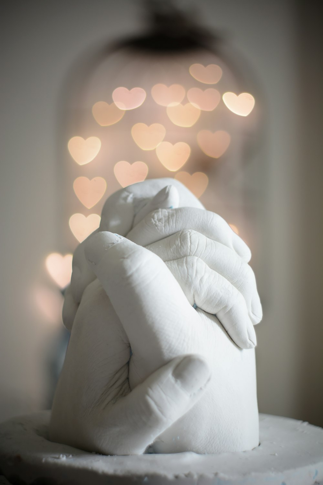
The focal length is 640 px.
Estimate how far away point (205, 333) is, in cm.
39.6
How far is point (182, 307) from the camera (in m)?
0.385
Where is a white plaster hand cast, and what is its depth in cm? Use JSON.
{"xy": [160, 332], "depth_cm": 37.3}
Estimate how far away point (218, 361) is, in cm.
39.8
